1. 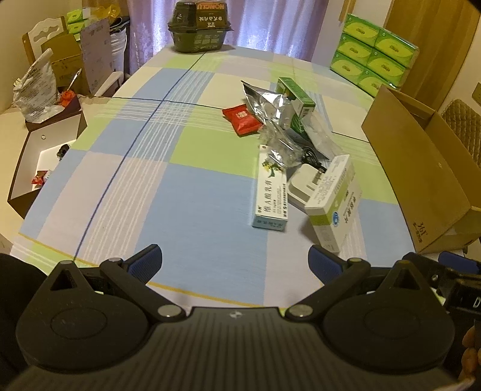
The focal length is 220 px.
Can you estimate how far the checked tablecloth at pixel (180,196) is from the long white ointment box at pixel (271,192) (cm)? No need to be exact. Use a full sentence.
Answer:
The real-world distance between the long white ointment box at pixel (271,192) and the checked tablecloth at pixel (180,196) is approximately 12 cm.
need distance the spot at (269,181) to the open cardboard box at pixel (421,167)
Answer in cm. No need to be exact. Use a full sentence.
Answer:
The vector from the spot at (269,181) to the open cardboard box at pixel (421,167) has a length of 26 cm.
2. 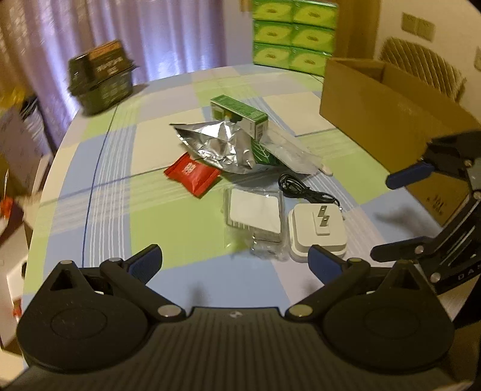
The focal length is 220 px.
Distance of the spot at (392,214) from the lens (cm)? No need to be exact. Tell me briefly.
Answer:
The depth of the spot at (392,214) is 25 cm.
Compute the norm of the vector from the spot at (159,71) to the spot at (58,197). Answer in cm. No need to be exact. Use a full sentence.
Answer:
The spot at (159,71) and the spot at (58,197) sit about 133 cm from each other.
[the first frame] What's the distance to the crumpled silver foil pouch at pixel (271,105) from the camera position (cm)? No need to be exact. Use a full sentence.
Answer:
The scene depth at the crumpled silver foil pouch at pixel (271,105) is 38 cm.
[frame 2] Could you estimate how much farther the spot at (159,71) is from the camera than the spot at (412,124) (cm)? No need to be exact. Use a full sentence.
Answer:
The spot at (159,71) is farther from the camera than the spot at (412,124) by 108 cm.
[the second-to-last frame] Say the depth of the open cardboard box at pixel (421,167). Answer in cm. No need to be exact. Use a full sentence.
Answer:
The picture puts the open cardboard box at pixel (421,167) at a depth of 27 cm.
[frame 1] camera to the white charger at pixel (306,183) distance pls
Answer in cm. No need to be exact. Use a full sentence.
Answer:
The estimated depth of the white charger at pixel (306,183) from the camera is 29 cm.
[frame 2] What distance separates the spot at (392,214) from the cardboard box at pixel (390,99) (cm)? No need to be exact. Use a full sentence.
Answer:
Between the spot at (392,214) and the cardboard box at pixel (390,99), the distance is 17 cm.
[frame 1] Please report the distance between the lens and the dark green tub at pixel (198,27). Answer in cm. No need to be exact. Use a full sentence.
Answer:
The dark green tub at pixel (198,27) lies at roughly 51 cm from the camera.
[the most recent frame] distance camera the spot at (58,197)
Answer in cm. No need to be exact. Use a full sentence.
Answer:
Measured from the camera, the spot at (58,197) is 30 cm away.
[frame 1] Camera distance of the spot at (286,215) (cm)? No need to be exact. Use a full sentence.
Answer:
Seen from the camera, the spot at (286,215) lies at a depth of 25 cm.
